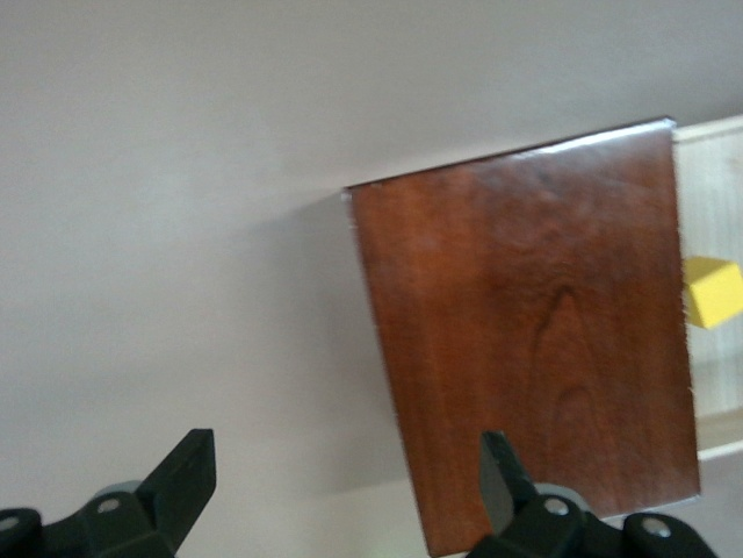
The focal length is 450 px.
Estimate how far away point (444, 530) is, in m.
0.41
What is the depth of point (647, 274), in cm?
36.6
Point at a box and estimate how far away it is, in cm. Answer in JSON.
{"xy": [535, 350], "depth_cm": 37.6}
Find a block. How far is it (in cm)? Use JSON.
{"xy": [709, 291], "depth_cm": 43.1}
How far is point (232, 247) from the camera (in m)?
0.56
